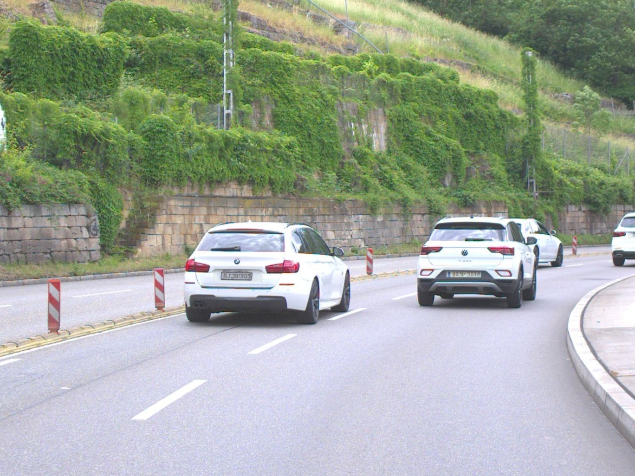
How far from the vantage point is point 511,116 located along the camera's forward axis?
7358cm

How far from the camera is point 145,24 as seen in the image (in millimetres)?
55519

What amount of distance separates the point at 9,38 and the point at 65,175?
26.6 ft

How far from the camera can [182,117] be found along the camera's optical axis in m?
45.4

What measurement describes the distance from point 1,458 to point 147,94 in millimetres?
36743

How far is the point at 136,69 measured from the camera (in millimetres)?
48399

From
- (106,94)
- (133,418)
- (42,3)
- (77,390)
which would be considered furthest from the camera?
(42,3)

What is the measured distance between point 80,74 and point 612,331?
28747 millimetres

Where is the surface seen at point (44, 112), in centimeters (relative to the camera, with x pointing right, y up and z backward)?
(-685, 312, -3973)

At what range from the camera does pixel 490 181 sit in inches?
2732

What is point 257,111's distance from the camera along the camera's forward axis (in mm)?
53752

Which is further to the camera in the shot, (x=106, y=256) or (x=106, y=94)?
(x=106, y=94)

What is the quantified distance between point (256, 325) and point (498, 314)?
4.86 m

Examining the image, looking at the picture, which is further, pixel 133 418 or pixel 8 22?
pixel 8 22

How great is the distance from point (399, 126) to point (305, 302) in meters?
43.4

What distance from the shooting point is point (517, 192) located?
70777mm

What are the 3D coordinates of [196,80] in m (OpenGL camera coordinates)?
(-4.18, 5.40, -54.82)

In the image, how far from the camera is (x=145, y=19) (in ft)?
182

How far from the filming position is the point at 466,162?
66.8 m

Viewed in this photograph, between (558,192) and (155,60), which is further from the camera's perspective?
(558,192)

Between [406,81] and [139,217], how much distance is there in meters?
24.3

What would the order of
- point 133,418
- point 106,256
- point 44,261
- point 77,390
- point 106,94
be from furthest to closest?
point 106,94 → point 106,256 → point 44,261 → point 77,390 → point 133,418

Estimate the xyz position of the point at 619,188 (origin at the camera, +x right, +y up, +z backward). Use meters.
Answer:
(14.73, 2.42, -78.04)
